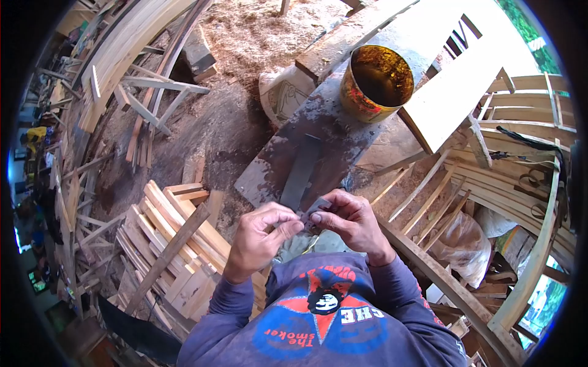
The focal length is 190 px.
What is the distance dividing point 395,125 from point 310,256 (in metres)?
1.263

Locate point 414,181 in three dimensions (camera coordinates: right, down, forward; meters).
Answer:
(0.966, -0.047, 1.312)

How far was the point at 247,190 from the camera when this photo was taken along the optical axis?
513mm

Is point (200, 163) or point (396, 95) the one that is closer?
point (396, 95)

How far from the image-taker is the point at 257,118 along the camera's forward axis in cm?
128.7

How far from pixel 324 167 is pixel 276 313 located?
367 millimetres

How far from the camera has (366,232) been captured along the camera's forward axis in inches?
10.19

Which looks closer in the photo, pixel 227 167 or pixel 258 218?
pixel 258 218

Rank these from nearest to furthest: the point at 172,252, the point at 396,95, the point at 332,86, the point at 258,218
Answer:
1. the point at 258,218
2. the point at 396,95
3. the point at 332,86
4. the point at 172,252

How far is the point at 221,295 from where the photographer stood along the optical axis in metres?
0.298

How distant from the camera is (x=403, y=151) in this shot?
1.326 metres

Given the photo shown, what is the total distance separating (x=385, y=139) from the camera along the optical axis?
4.295ft

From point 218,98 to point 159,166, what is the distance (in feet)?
2.623

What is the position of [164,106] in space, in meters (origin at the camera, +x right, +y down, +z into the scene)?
(-1.223, -0.757, 1.314)

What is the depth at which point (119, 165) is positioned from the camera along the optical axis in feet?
4.308

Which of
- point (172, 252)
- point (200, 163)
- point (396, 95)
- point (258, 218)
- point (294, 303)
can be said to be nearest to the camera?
point (258, 218)

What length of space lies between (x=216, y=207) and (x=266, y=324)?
1.245 m

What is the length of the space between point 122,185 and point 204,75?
1.390m

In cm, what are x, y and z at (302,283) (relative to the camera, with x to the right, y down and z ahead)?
(1.4, 20.5, 36.2)

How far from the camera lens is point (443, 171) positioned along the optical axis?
1.328 m

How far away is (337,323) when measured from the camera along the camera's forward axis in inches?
9.41

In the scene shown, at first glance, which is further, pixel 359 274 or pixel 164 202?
pixel 164 202

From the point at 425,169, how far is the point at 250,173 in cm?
146.7
